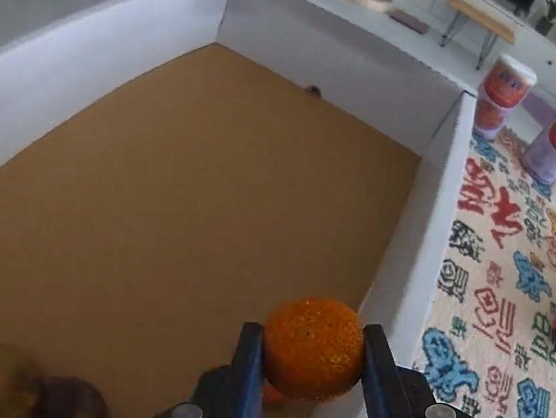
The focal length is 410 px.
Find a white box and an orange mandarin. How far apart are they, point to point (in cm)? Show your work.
White box: pixel (440, 182), depth ≈ 26.4 cm
Orange mandarin: pixel (313, 347), depth ≈ 10.8 cm
Offset across the image ≈ 10.8 cm
Depth offset = 26.4 - 10.8 = 15.6 cm
Straight-line distance = sqrt(offset across the image^2 + depth offset^2) = sqrt(10.8^2 + 15.6^2) = 19.0 cm
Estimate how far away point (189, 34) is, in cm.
39.8
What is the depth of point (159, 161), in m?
0.315
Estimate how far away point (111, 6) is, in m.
0.265
